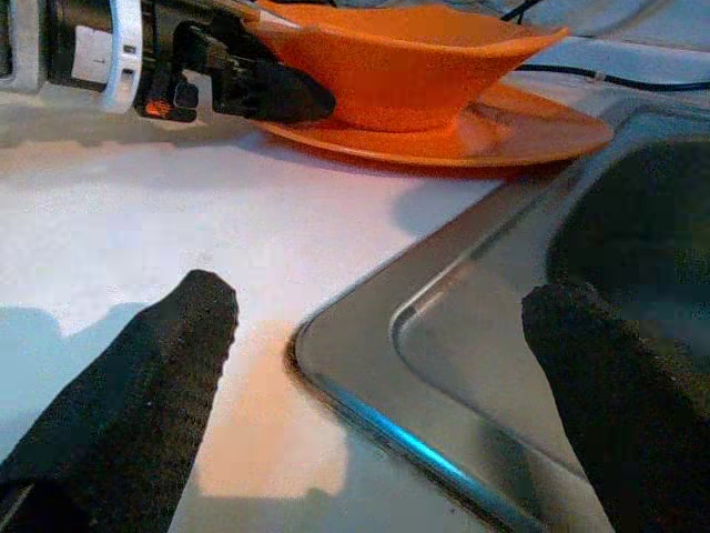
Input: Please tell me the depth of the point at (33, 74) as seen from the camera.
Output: 18.6 cm
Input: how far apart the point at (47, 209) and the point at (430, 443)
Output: 18.1 cm
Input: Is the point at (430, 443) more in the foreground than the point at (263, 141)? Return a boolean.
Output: true
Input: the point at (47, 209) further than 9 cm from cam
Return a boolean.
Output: true
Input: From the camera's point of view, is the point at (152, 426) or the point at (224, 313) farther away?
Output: the point at (224, 313)
